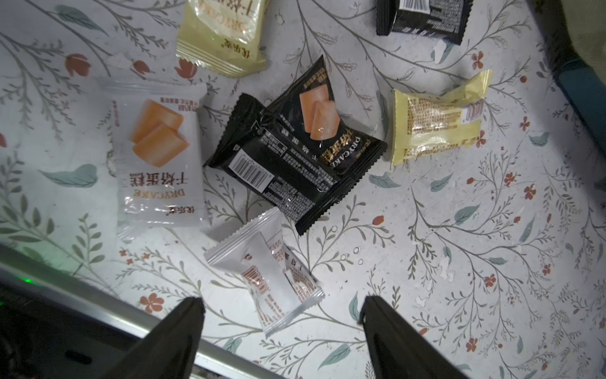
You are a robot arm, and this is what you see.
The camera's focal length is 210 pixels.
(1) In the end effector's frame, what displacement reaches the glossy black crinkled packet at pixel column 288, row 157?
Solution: Left 0.0 inches, up 1.7 inches and forward 2.7 inches.
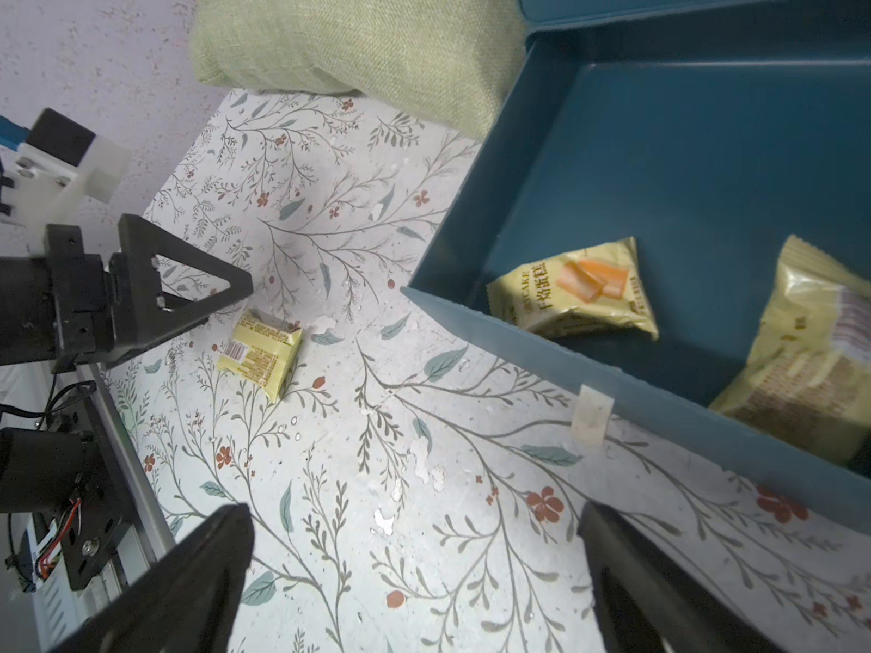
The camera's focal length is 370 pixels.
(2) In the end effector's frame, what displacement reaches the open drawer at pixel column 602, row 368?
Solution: Right 2.5 inches, up 0.7 inches and forward 1.7 inches.
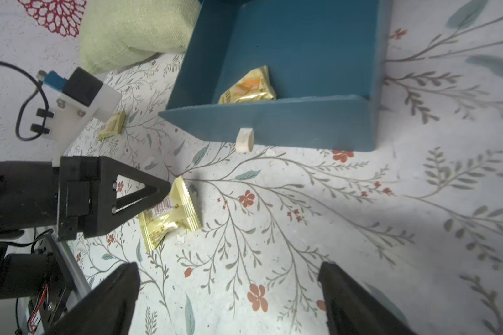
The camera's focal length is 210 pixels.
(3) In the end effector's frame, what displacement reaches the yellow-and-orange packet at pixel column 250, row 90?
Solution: Right 0.8 inches, up 2.0 inches and forward 6.1 inches.
